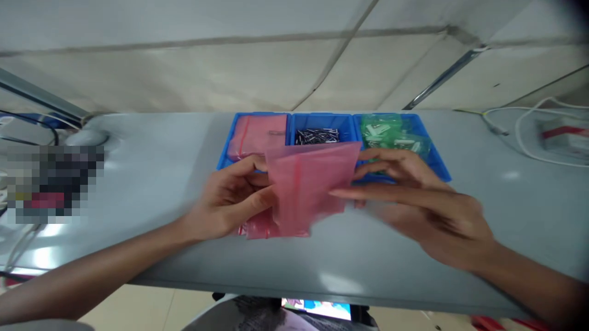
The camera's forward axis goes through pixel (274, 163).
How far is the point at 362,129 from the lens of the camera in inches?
8.79

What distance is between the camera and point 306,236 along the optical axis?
0.20 metres

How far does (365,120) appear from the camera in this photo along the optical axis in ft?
0.75

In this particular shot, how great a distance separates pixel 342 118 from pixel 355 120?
0.02 meters

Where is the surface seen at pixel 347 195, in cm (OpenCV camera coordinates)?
(6.2, 3.6, 12.4)

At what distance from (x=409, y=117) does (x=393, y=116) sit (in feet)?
0.11

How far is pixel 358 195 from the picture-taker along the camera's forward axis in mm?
121

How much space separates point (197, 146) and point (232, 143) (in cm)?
11.0

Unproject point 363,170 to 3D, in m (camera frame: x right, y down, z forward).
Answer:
(0.098, 0.010, 0.162)

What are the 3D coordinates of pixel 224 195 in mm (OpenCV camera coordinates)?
(-46, 38, 132)

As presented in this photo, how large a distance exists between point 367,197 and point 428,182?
63 millimetres

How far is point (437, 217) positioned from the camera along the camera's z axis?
0.382ft

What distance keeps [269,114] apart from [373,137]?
0.17 metres

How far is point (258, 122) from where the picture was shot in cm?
23.9

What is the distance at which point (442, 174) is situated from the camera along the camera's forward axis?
0.18 metres

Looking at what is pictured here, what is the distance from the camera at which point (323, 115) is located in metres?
0.24

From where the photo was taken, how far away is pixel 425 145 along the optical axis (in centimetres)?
19.9
